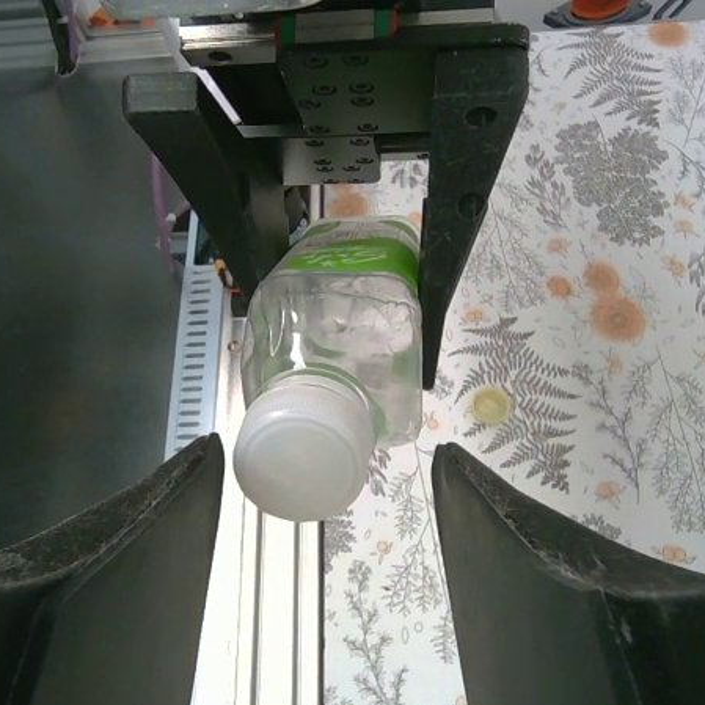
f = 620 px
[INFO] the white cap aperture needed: 3cm
